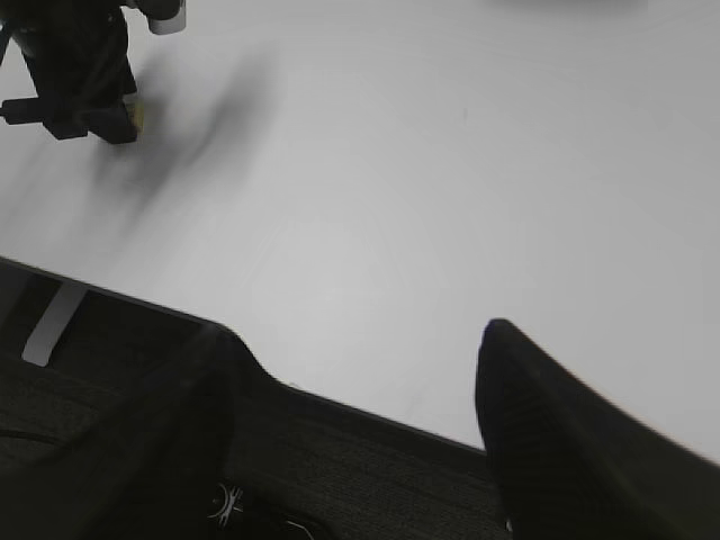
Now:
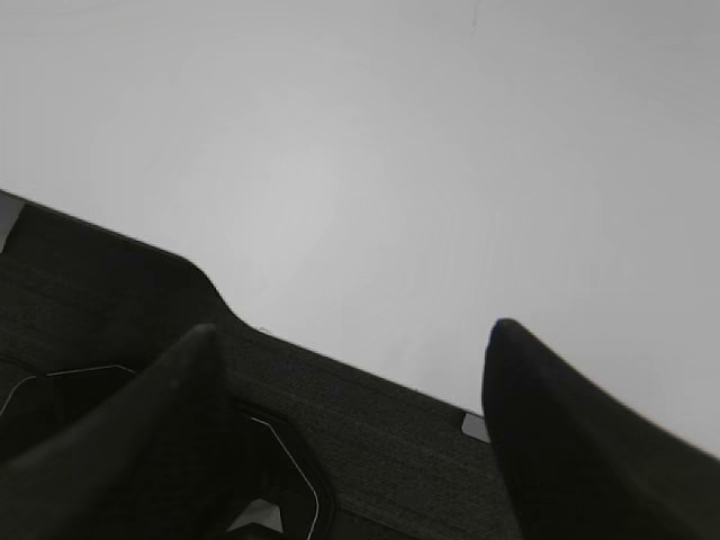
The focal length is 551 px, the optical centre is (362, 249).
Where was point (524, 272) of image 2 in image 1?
[529, 319]
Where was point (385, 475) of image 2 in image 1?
out of view
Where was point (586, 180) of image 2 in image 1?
[577, 235]
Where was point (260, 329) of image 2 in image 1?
[289, 384]
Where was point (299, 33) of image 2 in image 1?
[318, 133]
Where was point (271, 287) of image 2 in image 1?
[300, 346]
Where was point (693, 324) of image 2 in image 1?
[694, 358]
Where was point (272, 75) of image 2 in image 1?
[296, 168]
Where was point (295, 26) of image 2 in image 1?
[314, 128]
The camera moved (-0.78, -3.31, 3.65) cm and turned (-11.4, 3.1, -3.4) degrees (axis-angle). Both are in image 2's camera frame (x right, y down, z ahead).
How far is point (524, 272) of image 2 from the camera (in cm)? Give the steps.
In image 1: (529, 319)
Lens distortion: small
With the camera's turn undone = (529, 319) rotated by (11.4, -3.1, 3.4) degrees = (495, 217)
Disparity in y = 217 - 272 = -55 px
Pixels from centre = 217 - 249 = -32 px
Depth = (focal length * move down - pixels from centre * move ahead) / disparity = (551 * (-3.31) - (-32) * 3.65) / (-55) = (-1823.81 - (-116.8)) / (-55) = -1707.01 / (-55) = 31.0 cm
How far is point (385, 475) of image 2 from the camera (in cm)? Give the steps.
In image 1: out of view, so can't triangulate
Depth ≈ 91.5 cm
